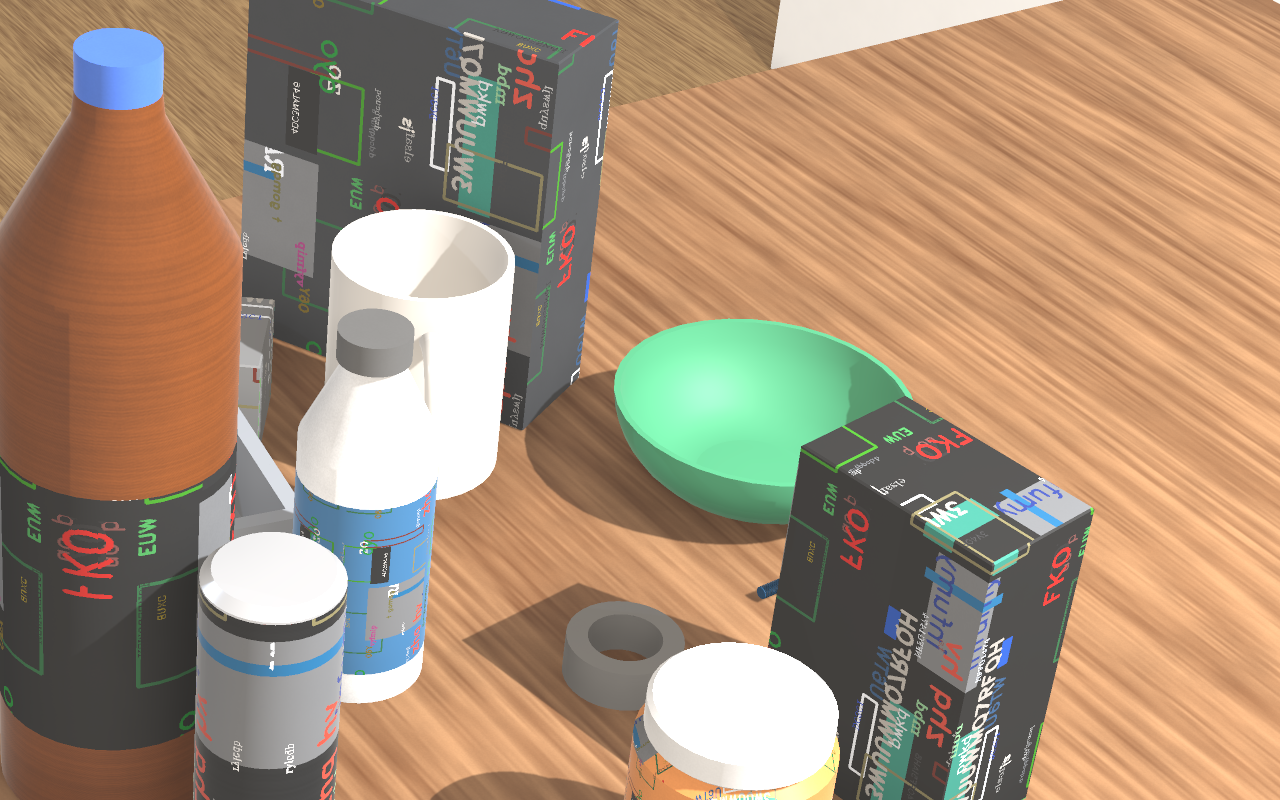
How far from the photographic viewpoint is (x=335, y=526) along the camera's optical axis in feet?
3.62

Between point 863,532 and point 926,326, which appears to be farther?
point 926,326

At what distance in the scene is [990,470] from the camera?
1077 millimetres

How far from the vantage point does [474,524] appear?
1264 mm

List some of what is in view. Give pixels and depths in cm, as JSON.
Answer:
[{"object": "bottle", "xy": [112, 438], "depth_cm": 97.2}, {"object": "box", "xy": [928, 603], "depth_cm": 105.6}]

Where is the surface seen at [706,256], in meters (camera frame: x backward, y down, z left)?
(-1.492, -0.077, -0.036)

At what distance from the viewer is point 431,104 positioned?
49.92 inches

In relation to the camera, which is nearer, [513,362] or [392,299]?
[392,299]

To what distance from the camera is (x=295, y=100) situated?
1303 mm

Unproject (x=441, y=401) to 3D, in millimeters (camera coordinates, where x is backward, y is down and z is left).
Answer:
(-1206, 1, 86)

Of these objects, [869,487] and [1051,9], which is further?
[1051,9]

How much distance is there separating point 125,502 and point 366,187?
1.155ft

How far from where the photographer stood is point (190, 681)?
1.05 metres

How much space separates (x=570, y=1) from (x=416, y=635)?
8.046 ft

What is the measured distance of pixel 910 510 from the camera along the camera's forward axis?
104.9 cm

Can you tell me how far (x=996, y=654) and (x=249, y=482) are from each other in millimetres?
354

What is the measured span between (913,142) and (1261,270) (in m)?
0.22

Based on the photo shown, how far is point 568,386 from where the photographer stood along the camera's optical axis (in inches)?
53.81
